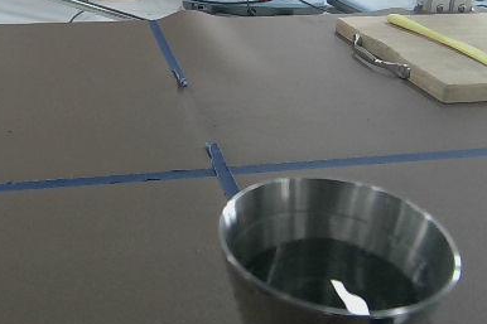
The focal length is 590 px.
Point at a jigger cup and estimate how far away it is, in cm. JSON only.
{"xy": [341, 269], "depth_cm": 13.7}
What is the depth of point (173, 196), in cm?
35.5
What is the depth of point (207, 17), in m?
0.761
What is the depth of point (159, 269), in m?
0.292
